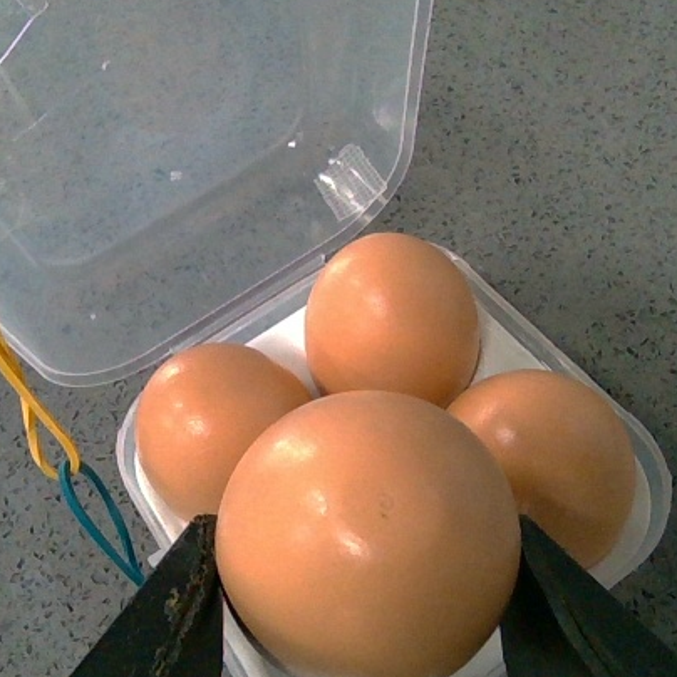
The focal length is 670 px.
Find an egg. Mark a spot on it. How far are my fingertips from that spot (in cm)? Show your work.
Where the fingertips would meet: pixel (343, 538), depth ≈ 10.0 cm
Egg: pixel (369, 532), depth ≈ 7.9 cm
Ahead = object depth - fingertip depth = 7.9 - 10.0 = -2.1 cm
Right of the fingertips ≈ 0.1 cm
Down from the fingertips ≈ -0.5 cm
Distance = √(ahead² + right² + down²) = √((-2.1)² + 0.1² + (-0.5)²) = 2.2 cm
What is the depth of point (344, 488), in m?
0.082
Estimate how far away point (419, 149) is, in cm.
24.6
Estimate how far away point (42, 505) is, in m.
0.198
